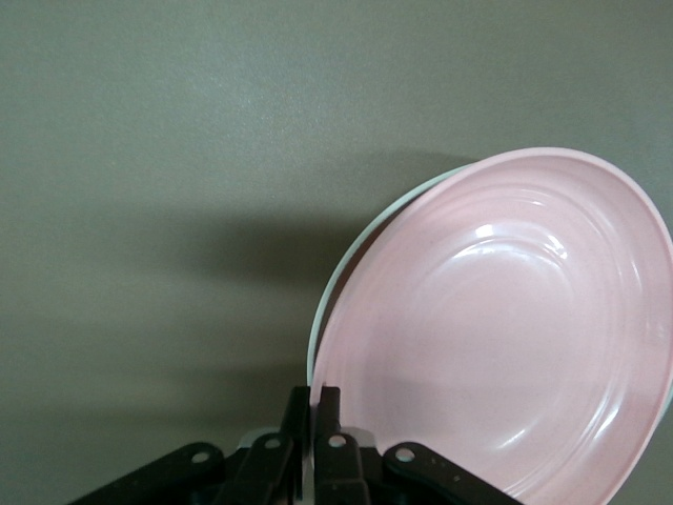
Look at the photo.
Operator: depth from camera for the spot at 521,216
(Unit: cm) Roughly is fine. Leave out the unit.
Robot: 15
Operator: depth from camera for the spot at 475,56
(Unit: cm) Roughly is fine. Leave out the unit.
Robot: 19
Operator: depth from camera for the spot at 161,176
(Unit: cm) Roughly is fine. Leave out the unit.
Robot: 19
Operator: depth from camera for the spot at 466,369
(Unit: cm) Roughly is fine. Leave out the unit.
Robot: 17
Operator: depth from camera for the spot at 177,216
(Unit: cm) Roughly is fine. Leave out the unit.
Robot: 19
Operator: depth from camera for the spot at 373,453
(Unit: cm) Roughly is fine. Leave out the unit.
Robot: 12
